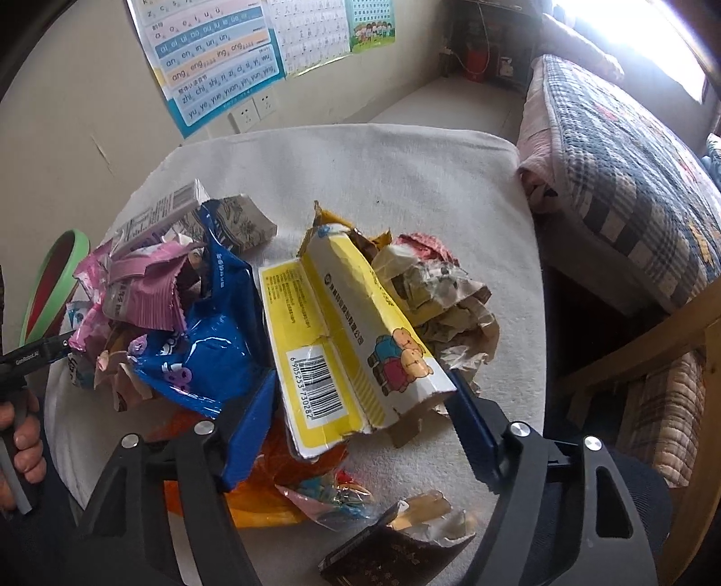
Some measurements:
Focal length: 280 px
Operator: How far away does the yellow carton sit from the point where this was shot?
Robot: 11.9 cm.
